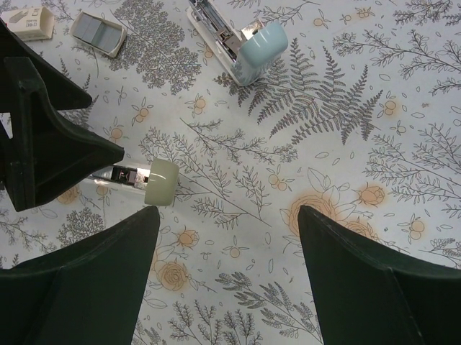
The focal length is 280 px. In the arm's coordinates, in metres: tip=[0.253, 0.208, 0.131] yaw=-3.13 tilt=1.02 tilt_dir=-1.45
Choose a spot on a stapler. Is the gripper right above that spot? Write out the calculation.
Stapler: at (248, 50)
Spot straight below the gripper: (251, 213)
Offset right in the image ≈ 0.011 m
Offset up in the image ≈ 0.095 m
Image right, in the arm's axes = (cos(yaw), sin(yaw)) = (cos(-3.13), sin(-3.13)) = (-1.000, -0.012)
Image up, in the arm's axes = (-sin(yaw), cos(yaw)) = (0.012, -1.000)
Move = offset right · image right + offset up · image up = 0.011 · (-1.000, -0.012) + 0.095 · (0.012, -1.000) = (-0.010, -0.095) m
Goal = tip + move = (0.253, 0.208) + (-0.010, -0.095) = (0.243, 0.113) m
Length of the move = √((-0.010)² + (-0.095)²) = 0.096 m
Lined up (within 0.02 m)? 0.096 ≥ 0.02, so no
